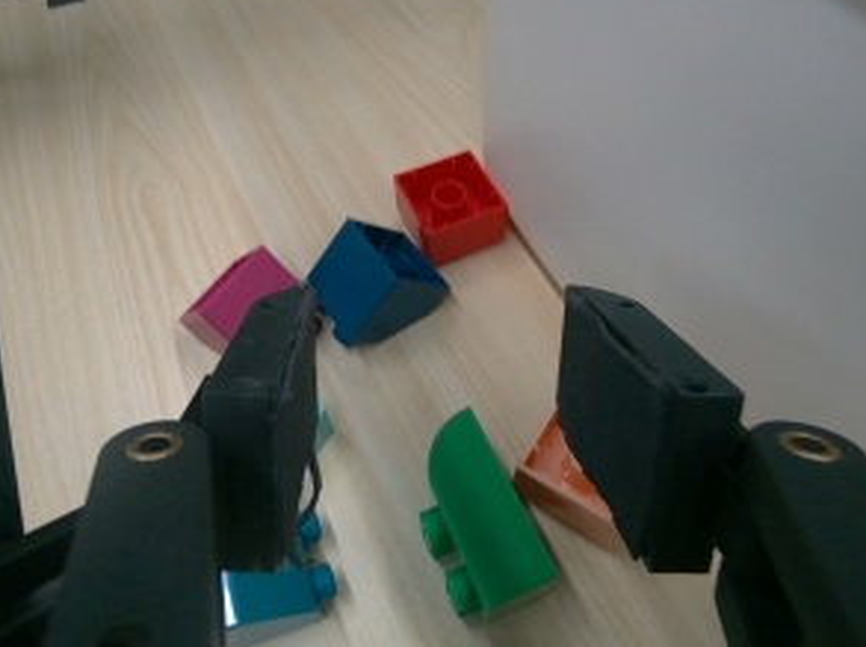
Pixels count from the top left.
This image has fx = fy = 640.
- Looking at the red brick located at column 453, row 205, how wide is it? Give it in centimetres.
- Roughly 3.4 cm
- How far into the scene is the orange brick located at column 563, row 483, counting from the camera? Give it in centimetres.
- Roughly 17.4 cm
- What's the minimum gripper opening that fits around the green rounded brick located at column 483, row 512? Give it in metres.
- Roughly 0.026 m
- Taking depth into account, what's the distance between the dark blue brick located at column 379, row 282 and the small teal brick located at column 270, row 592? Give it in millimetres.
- Roughly 95 mm
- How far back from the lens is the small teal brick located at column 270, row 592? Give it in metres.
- Roughly 0.161 m
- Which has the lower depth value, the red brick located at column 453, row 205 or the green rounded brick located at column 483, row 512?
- The green rounded brick
